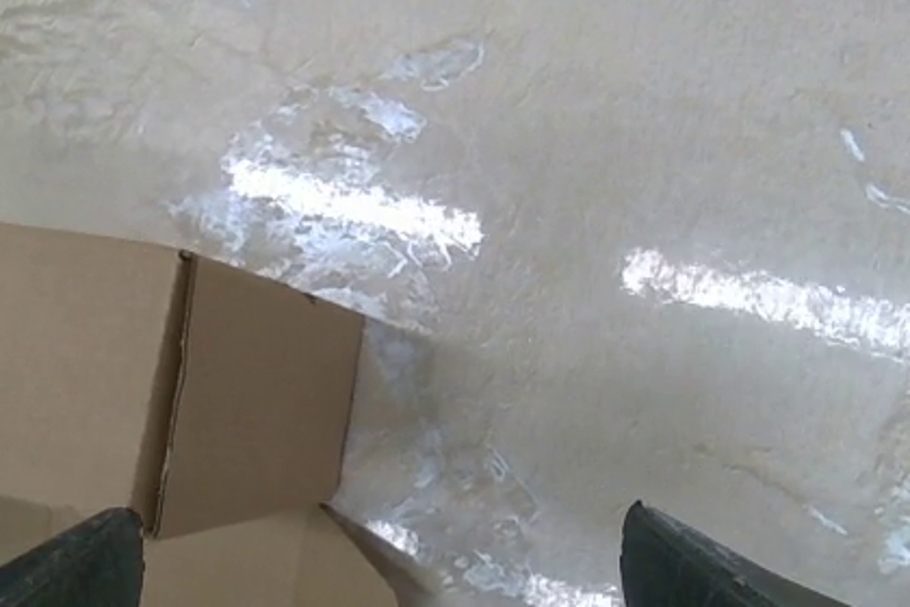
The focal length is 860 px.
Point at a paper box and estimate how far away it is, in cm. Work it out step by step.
Location: (87, 373)
Opposite edges: (42, 503), (100, 236)
Apparent span = √((100 - 42)² + (503 - 236)²) = 273 px
Actual span ≈ 5.8 cm
Depth = focal length · actual span / apparent span = 860 · 5.8 / 273 = 18.3 cm
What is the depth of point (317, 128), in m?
0.27
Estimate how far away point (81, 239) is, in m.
0.18
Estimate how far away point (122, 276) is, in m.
0.18
